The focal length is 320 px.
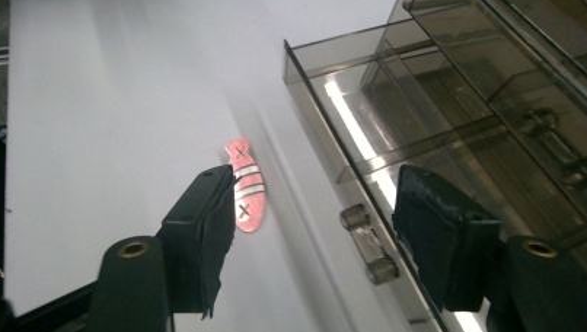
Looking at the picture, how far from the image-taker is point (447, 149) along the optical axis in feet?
0.599

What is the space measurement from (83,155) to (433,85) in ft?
0.693

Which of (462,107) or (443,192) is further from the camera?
(462,107)

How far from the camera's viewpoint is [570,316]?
47 millimetres

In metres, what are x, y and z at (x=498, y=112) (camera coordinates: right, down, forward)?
(0.096, -0.025, 0.149)

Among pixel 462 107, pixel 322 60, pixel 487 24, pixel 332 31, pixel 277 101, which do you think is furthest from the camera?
pixel 332 31

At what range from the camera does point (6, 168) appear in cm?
18.0

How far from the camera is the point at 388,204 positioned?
199 mm

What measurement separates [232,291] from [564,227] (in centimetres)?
15.5

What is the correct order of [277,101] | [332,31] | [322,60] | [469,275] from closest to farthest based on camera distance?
[469,275] < [322,60] < [277,101] < [332,31]

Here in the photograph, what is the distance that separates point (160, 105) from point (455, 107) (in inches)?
7.22

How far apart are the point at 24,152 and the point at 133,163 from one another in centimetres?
6.4

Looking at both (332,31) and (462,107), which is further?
(332,31)

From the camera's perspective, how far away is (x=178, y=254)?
6.8cm

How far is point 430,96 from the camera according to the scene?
185 mm

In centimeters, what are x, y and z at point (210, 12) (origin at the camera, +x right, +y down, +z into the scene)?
(-7.2, -13.3, 27.2)

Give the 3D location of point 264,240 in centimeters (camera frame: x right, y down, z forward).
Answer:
(-1.7, 4.2, 17.9)

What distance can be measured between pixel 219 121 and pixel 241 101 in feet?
0.078

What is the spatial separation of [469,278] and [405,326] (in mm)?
122

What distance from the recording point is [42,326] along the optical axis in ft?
0.181

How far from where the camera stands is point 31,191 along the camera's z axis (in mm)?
175

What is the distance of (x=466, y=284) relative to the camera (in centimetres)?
6.3
